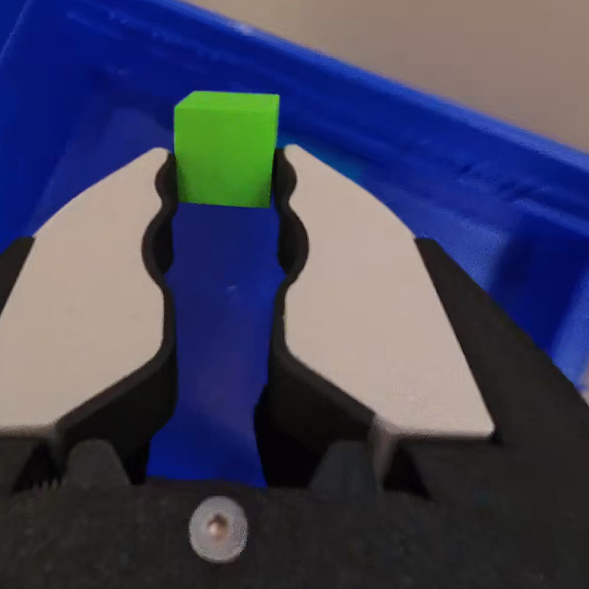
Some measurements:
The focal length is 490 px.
The direct distance between the spot at (x=509, y=370) and the green block located at (x=225, y=151) works out to 7.5 centimeters.
Looking at the spot at (x=165, y=14) and the green block located at (x=225, y=151), the camera sits closer to the green block located at (x=225, y=151).
The distance separating the spot at (x=546, y=199) and the spot at (x=152, y=198) is roughly 16.8 centimeters.
